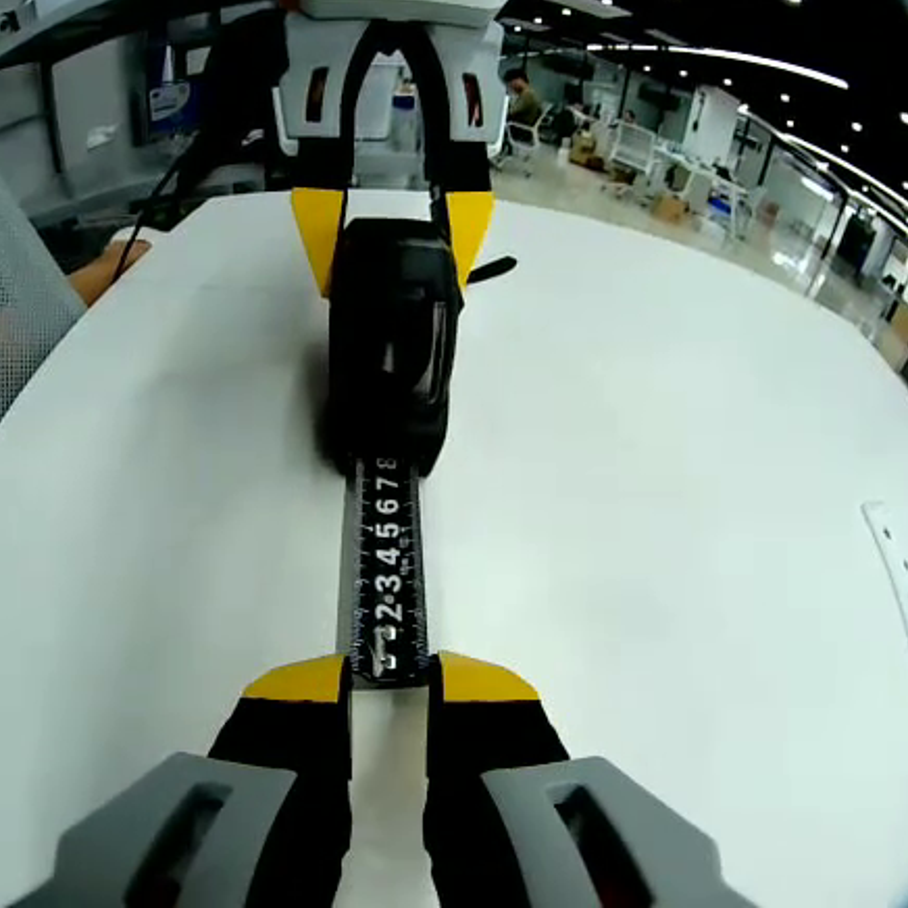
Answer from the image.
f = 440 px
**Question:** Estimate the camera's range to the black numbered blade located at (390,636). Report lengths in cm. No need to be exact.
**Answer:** 12 cm.

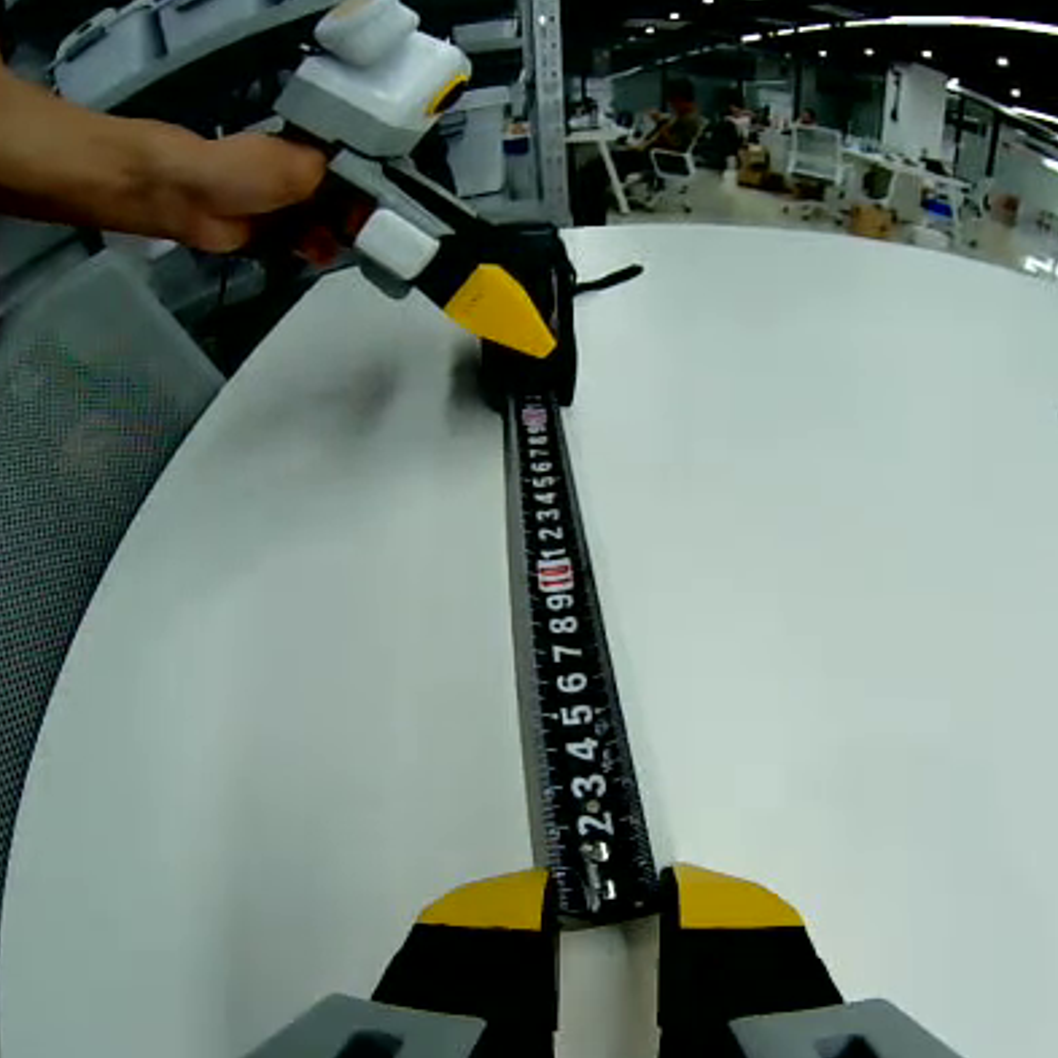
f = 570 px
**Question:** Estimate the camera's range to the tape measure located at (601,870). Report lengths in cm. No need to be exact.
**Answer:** 11 cm.

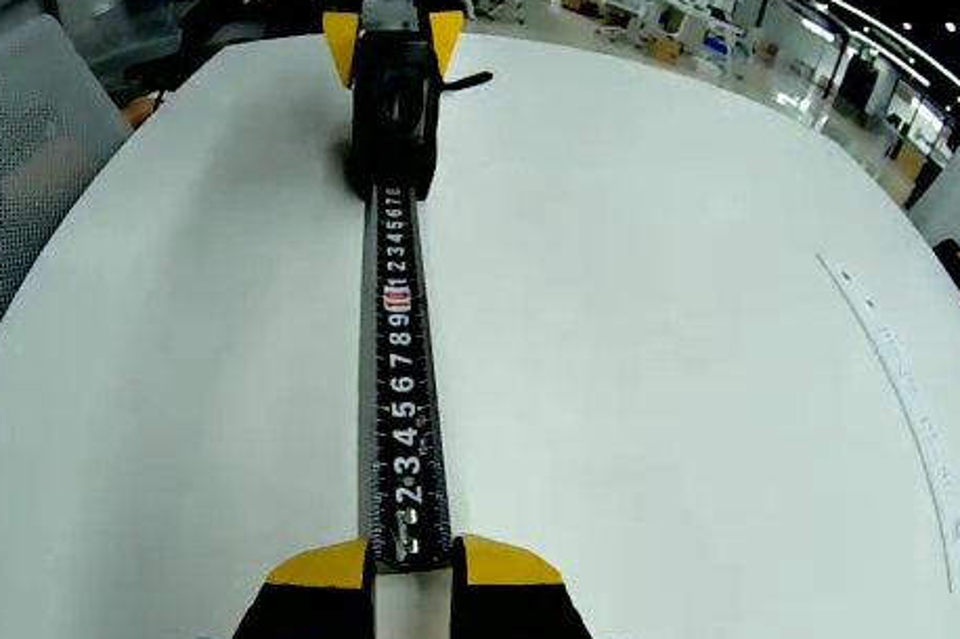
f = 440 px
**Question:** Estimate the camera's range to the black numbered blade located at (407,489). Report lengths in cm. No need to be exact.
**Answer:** 13 cm.

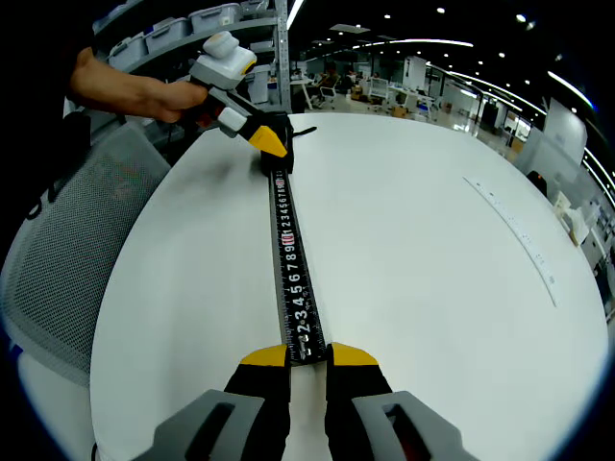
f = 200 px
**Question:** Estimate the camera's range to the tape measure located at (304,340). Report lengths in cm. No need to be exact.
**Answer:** 11 cm.

